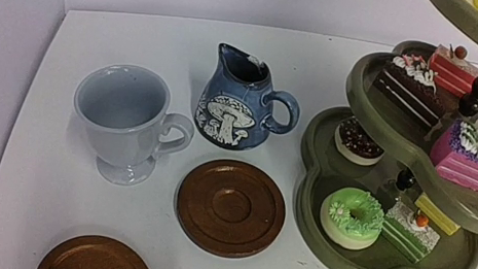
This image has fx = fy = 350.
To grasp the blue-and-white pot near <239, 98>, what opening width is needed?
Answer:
My estimate is 11.1cm.
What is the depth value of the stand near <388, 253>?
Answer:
Somewhere near 34.2cm.
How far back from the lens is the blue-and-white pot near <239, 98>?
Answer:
36.8cm, roughly.
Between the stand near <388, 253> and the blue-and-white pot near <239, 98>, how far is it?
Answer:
I'd say 23.2cm.
